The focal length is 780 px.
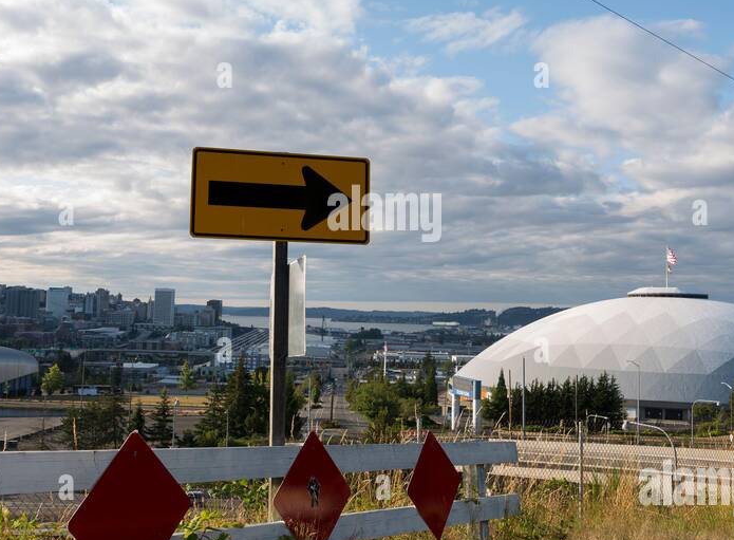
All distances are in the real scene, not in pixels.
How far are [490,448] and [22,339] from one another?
6595 centimetres

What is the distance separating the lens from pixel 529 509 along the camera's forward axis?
7.44m

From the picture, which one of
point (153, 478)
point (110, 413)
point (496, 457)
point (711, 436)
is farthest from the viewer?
point (711, 436)

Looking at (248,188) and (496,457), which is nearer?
(248,188)

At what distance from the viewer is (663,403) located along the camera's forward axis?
7418 centimetres

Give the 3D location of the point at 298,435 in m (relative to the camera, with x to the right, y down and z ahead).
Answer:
(-3.28, 7.95, 37.78)

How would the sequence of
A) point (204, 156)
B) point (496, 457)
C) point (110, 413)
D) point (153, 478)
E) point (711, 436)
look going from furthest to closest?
point (711, 436), point (110, 413), point (496, 457), point (204, 156), point (153, 478)

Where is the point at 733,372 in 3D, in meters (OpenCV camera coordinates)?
(35.30, 9.86, 74.81)

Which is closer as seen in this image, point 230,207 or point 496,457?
point 230,207

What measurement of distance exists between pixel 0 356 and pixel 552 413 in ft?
162

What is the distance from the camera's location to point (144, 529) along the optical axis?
4.14m

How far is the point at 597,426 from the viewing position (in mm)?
57609

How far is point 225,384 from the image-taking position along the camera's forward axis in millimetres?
48805

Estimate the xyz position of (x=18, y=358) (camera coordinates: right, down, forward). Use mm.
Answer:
(-32981, 8399, 75154)

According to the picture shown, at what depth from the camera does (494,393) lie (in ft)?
170

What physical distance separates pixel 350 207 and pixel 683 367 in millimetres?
78107

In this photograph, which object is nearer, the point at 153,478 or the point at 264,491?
the point at 153,478

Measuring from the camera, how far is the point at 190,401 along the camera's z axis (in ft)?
241

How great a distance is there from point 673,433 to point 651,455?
88.3 ft

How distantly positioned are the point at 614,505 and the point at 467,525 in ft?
12.1

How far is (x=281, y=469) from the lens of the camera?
4.88m

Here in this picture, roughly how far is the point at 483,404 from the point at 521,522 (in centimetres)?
5354

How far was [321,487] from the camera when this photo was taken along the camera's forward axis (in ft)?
16.3
